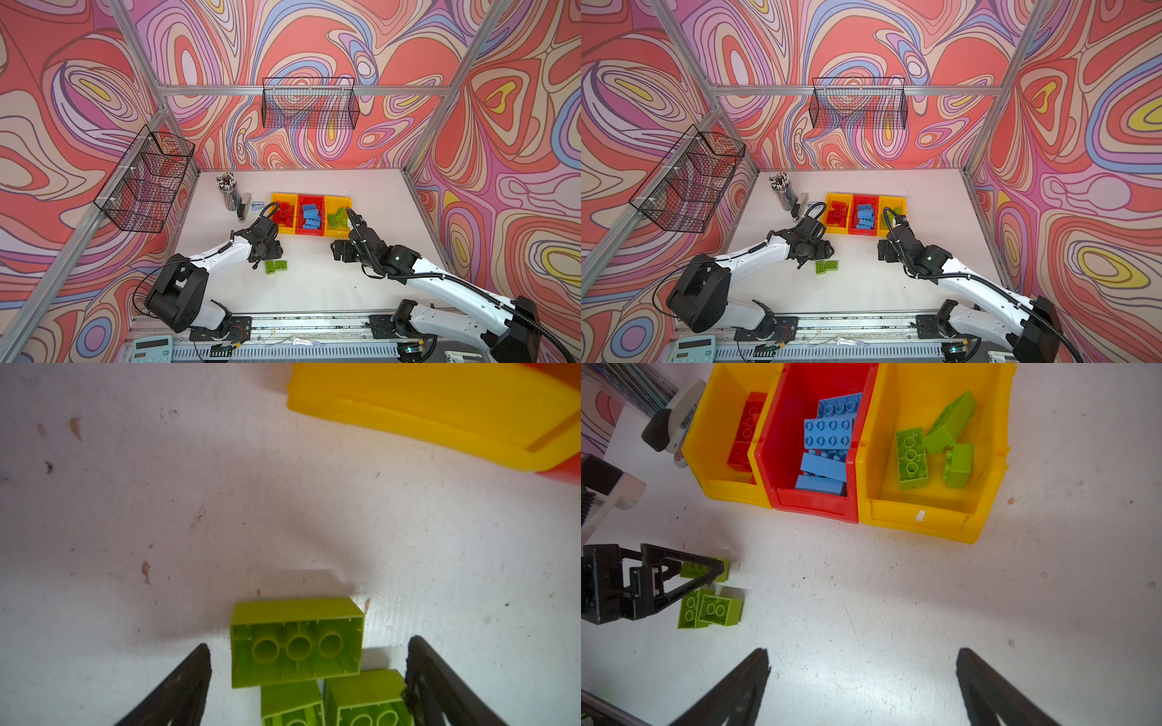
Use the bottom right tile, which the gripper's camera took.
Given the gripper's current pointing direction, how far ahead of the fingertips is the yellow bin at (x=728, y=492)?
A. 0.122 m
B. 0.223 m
B. 0.223 m

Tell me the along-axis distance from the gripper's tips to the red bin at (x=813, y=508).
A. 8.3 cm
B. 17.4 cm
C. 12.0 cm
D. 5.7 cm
B. 17.4 cm

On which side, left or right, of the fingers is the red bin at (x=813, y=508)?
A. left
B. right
A. left

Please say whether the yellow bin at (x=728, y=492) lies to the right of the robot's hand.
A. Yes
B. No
B. No

